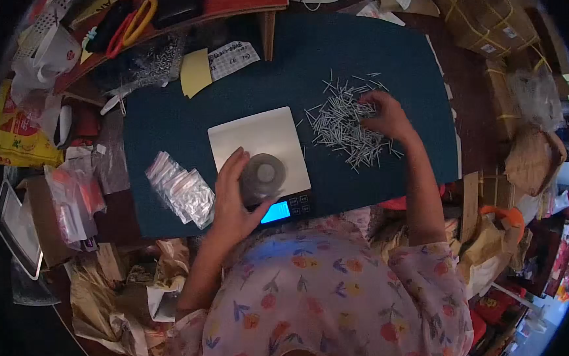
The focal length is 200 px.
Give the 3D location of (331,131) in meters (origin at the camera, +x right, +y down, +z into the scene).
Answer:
(0.094, -0.093, 0.393)

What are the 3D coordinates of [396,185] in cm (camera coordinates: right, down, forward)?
(26.3, 1.9, 42.3)

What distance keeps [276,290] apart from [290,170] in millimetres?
204

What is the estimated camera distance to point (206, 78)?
0.356 metres

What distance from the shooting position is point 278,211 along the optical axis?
38.6cm

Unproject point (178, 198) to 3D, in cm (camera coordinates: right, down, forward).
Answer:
(-22.3, 4.2, 38.3)

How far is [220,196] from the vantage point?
0.291m

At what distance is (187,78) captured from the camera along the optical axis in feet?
1.175

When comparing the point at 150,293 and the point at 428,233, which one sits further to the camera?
the point at 150,293

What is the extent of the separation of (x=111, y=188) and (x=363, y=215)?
65.8 cm

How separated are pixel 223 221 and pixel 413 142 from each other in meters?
0.343

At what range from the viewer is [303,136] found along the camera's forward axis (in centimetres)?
39.6

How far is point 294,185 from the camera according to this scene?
0.359 m

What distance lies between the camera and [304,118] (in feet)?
1.283

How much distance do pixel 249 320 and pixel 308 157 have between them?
1.031ft

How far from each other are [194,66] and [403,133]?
43.8 cm

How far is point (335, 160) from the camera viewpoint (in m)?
0.403

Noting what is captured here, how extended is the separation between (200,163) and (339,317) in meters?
0.358

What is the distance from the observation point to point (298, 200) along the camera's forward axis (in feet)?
1.275
